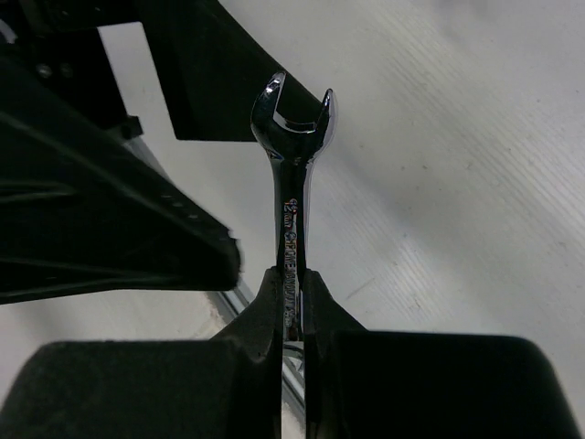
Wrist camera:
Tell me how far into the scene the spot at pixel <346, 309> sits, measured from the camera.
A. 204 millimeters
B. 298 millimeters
B. 298 millimeters
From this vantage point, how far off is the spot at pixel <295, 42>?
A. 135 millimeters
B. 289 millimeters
B. 289 millimeters
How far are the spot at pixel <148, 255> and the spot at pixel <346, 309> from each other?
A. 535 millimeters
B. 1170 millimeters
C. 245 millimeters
C. 245 millimeters
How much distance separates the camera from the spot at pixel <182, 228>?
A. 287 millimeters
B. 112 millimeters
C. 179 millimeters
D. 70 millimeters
D. 70 millimeters
